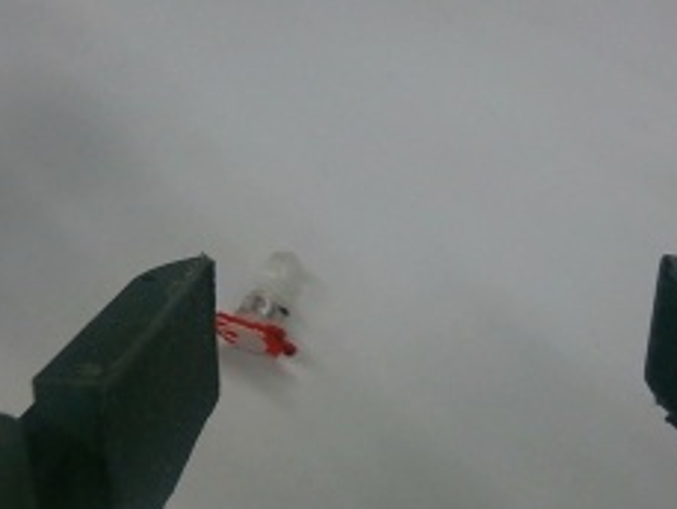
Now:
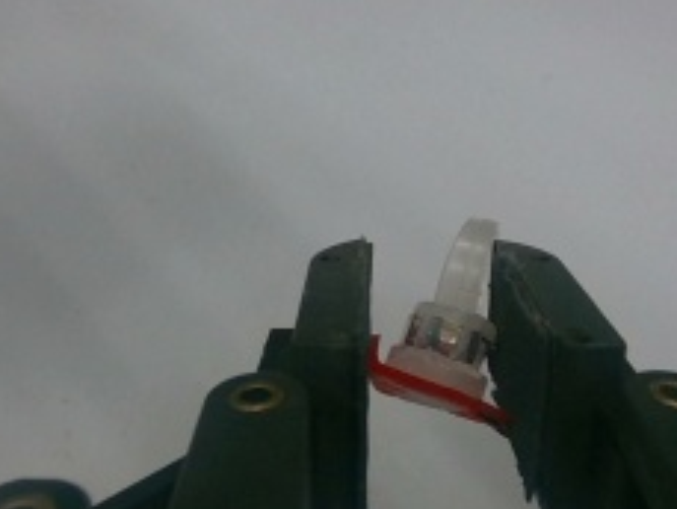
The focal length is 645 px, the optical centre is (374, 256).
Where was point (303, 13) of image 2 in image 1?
[193, 20]
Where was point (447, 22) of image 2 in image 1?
[315, 31]
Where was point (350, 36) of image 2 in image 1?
[232, 40]
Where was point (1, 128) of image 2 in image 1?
out of view
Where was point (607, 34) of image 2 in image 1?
[443, 45]
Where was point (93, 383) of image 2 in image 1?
out of view
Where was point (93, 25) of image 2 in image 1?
[4, 23]
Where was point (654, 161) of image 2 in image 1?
[469, 139]
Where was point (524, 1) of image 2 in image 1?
[379, 18]
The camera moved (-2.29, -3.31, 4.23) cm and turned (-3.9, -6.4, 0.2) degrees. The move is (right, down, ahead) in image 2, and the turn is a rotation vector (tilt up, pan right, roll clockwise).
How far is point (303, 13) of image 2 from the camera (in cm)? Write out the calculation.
In image 1: (193, 20)
Lens distortion: small
Without the rotation = (193, 20) rotated by (3.9, 6.4, -0.2) degrees = (264, -24)
Parallax in x = 264 − 303 = -39 px
Pixels from centre = 264 − 374 = -110 px
Depth = (focal length × move right − pixels from centre × move ahead) / parallax = (645 × (-2.29) − (-110) × 4.23) / (-39) = (-1477.05 − (-465.3)) / (-39) = -1011.75 / (-39) = 25.9 cm
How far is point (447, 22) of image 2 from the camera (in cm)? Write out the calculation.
In image 1: (315, 31)
Lens distortion: small
Without the rotation = (315, 31) rotated by (3.9, 6.4, -0.2) degrees = (386, -18)
Parallax in x = 386 − 447 = -61 px
Pixels from centre = 386 − 374 = 12 px
Depth = (focal length × move right − pixels from centre × move ahead) / parallax = (645 × (-2.29) − 12 × 4.23) / (-61) = (-1477.05 − 50.76) / (-61) = -1527.81 / (-61) = 25.0 cm
